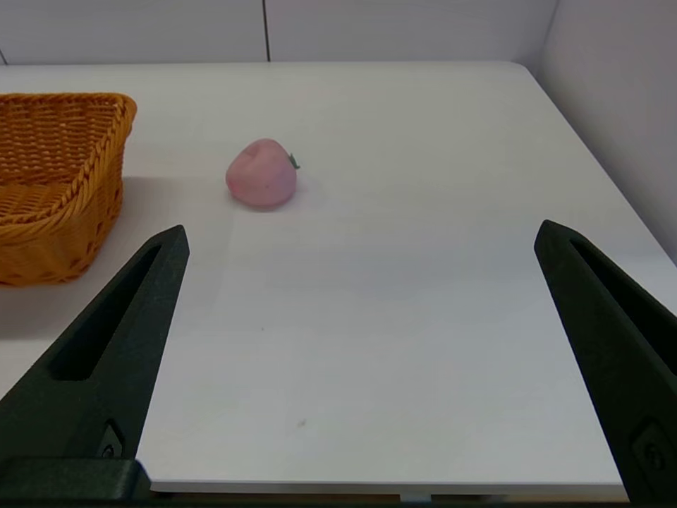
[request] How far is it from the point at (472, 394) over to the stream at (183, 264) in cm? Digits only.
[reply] Not in view
